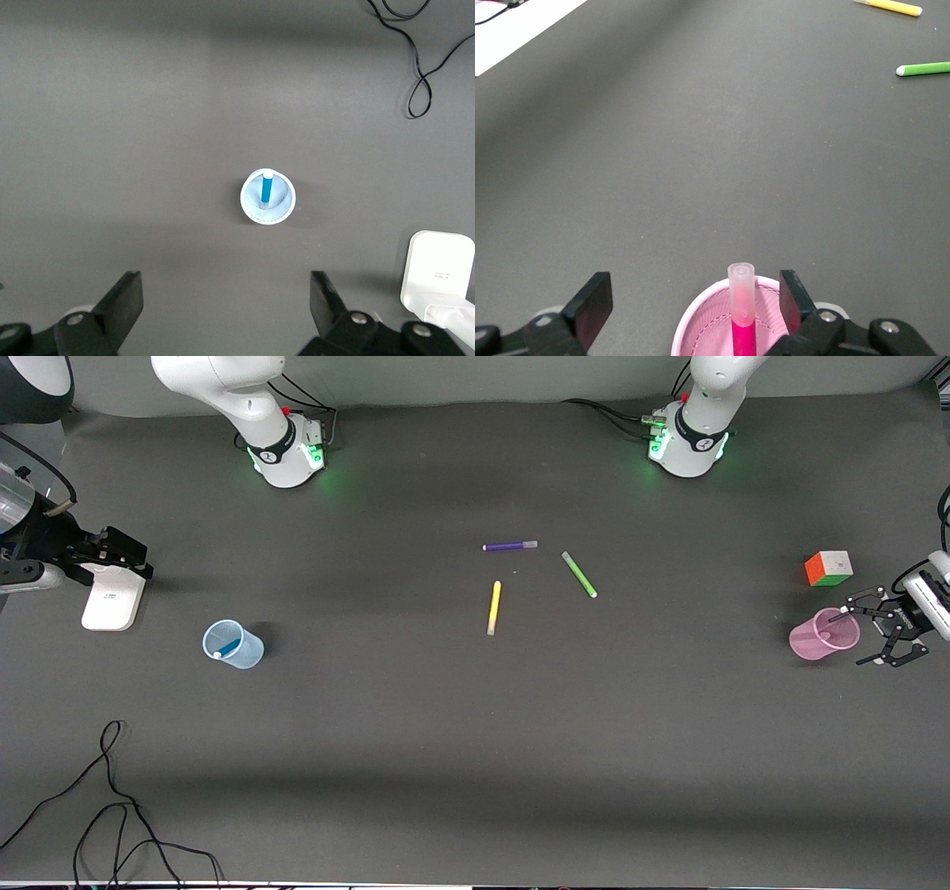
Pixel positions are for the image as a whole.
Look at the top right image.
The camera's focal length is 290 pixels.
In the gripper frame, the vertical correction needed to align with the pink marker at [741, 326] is 3 cm down.
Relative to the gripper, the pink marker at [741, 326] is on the right.
